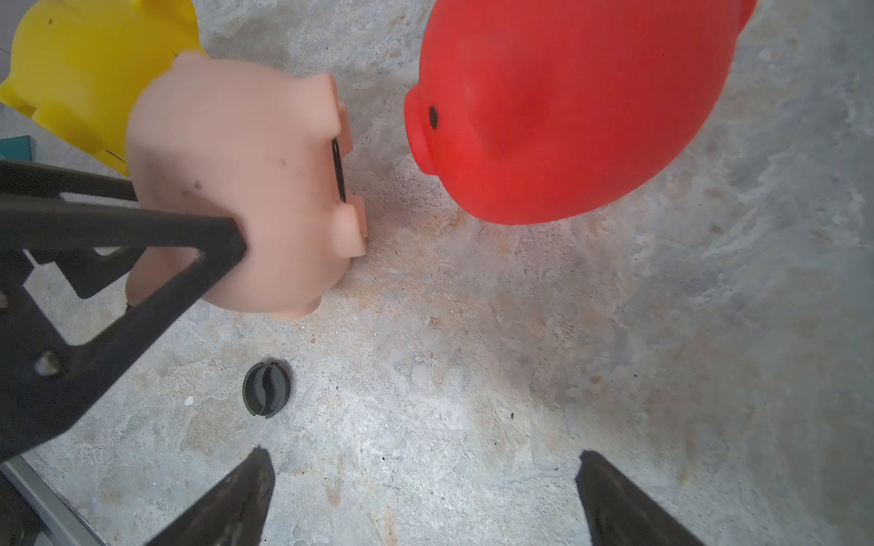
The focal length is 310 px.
Getting the TCP in line with the pink pig located at (235, 128) takes seven centimetres to the left and nine centimetres up.
In image space, the end effector points at the red pig located at (562, 95) after moving up.
In the end effector's own frame, reaching the yellow piggy bank takes a move of nineteen centimetres to the left, twelve centimetres up and fifteen centimetres forward.
Only counting the approach direction, the pink pig located at (235, 128) is forward of the fingertip plane by seven centimetres.
